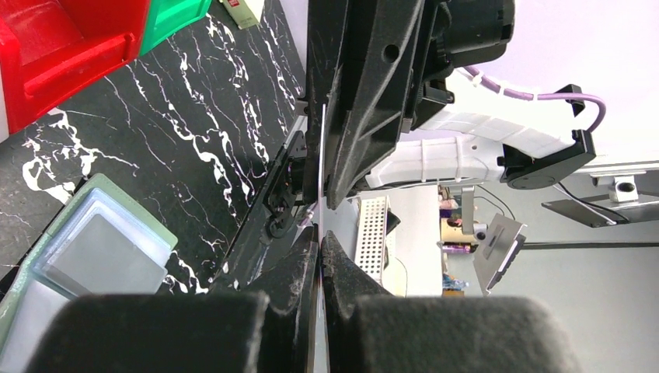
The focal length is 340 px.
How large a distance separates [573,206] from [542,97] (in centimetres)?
48.9

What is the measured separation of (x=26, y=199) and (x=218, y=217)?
203 mm

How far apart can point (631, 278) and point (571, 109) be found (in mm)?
3014

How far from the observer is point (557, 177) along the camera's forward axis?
0.430m

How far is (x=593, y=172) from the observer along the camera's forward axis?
29.96 inches

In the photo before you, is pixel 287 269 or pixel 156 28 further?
pixel 156 28

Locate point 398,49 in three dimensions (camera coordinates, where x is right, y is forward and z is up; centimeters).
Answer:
(3.7, 16.5, 6.9)

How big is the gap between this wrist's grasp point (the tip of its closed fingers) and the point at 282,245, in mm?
422

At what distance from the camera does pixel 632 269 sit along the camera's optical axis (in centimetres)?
252.2

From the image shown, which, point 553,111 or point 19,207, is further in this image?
point 553,111

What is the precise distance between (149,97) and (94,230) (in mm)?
141

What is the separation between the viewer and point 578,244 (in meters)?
2.721

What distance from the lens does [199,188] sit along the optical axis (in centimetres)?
38.2

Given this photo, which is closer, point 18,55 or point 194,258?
point 18,55

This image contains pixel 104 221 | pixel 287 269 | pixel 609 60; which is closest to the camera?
pixel 287 269

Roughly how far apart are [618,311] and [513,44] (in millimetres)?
2787

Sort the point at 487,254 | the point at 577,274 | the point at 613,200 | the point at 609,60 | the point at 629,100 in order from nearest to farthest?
the point at 609,60 → the point at 629,100 → the point at 613,200 → the point at 487,254 → the point at 577,274

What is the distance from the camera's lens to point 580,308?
2492 mm

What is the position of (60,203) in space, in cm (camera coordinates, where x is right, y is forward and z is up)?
(-19.2, 24.2, -1.0)

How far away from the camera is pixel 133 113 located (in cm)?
30.6

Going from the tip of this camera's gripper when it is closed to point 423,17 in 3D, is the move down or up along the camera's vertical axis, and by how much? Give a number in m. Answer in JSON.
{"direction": "up", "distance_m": 0.116}

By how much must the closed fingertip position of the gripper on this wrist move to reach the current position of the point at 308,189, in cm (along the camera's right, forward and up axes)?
(-0.5, 1.7, 1.8)

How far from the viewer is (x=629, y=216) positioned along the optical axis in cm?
68.1

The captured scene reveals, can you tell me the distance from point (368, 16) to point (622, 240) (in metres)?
3.461

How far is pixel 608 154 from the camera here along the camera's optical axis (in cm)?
73.3

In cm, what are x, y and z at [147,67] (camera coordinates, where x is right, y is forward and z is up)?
(-17.2, 32.5, 11.9)

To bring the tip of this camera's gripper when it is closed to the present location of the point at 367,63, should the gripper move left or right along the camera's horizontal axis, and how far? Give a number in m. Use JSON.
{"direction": "right", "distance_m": 0.024}
